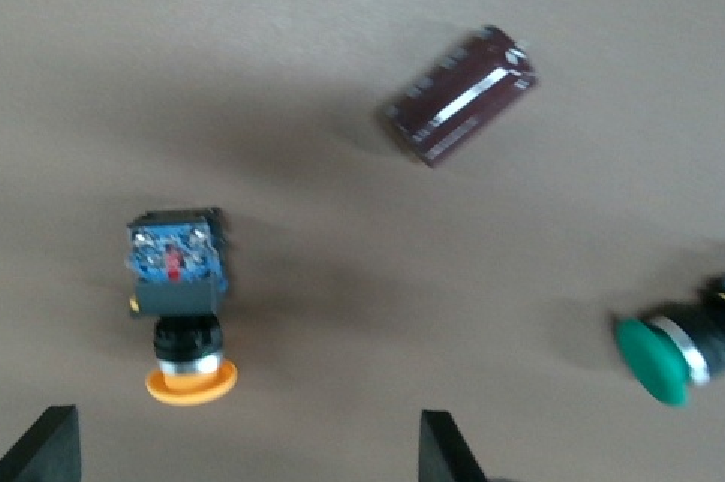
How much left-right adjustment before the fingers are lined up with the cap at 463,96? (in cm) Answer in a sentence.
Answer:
I'd say 7.5 cm right.
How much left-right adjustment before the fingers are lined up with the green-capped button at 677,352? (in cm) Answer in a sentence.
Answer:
I'd say 16.8 cm right.
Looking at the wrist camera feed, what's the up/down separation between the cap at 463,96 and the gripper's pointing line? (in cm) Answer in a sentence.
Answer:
I'd say 9.6 cm up.
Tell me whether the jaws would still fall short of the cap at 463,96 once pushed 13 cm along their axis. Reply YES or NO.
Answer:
NO
